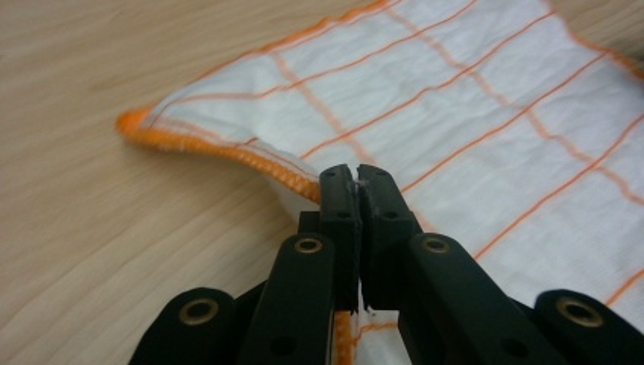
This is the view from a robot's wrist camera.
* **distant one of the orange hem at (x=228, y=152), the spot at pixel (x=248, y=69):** spot at pixel (x=248, y=69)
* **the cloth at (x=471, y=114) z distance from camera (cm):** 18.2
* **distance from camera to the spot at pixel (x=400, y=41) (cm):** 21.8
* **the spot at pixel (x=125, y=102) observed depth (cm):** 18.0
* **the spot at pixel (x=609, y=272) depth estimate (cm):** 13.7
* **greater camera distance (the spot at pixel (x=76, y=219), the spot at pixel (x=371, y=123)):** spot at pixel (x=371, y=123)
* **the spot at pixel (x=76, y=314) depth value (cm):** 12.5
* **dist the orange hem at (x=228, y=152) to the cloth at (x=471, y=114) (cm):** 13.2
